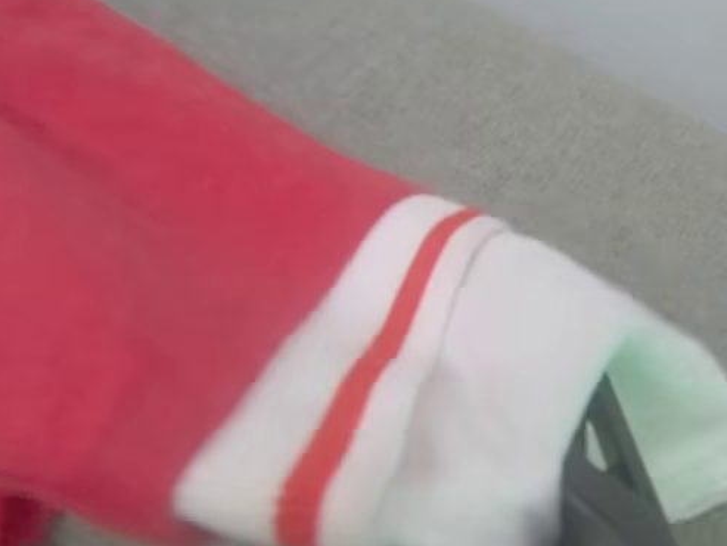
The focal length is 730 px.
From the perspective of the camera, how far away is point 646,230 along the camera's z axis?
237mm

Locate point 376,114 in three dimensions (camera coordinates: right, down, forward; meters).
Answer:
(0.005, -0.055, 0.258)

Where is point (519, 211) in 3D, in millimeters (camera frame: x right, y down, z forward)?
(52, -20, 240)

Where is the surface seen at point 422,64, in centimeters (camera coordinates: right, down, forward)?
(2.1, -7.7, 27.0)

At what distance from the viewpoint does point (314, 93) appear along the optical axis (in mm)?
261

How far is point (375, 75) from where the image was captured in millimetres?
266

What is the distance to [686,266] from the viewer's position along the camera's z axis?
0.759ft

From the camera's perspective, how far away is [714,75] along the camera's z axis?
1.272ft

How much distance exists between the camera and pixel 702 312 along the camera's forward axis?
8.79 inches

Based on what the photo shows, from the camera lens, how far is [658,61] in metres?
0.400

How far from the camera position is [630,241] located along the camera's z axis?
23.5cm

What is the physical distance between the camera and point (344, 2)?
0.933ft
